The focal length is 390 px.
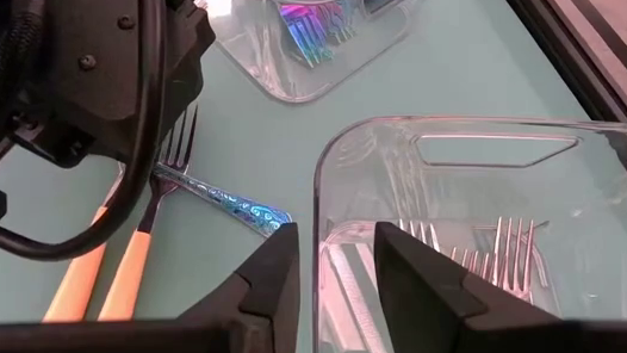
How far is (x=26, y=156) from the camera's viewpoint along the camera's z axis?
0.816ft

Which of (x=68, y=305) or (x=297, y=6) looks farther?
(x=297, y=6)

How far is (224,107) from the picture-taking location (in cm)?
27.9

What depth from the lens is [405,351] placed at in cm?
8.2

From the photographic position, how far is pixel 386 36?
12.54 inches

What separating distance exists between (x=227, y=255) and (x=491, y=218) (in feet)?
0.57

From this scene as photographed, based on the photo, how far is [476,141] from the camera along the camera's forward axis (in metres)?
0.29

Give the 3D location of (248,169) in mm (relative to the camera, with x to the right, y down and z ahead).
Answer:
(-44, -4, 259)

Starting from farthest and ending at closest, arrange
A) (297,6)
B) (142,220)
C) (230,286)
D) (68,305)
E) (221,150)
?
(297,6) > (221,150) > (142,220) > (68,305) > (230,286)

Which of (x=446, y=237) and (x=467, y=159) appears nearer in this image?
(x=446, y=237)

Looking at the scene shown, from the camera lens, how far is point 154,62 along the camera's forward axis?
121 millimetres

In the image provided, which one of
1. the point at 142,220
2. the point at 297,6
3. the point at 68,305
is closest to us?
the point at 68,305

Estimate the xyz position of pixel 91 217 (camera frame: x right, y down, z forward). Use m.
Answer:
(-0.140, 0.026, 0.236)

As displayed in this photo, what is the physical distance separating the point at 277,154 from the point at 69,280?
145 mm

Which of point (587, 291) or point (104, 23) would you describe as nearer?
point (104, 23)

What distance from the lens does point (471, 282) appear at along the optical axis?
72 millimetres

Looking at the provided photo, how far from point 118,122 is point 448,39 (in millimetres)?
284

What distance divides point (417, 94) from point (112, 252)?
237 mm

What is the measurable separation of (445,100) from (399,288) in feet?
0.80

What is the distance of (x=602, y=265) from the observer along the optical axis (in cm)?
25.3

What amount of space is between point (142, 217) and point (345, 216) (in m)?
0.13

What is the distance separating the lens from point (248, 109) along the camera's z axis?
280mm

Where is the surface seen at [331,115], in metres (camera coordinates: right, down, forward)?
(0.013, -0.044, 0.284)
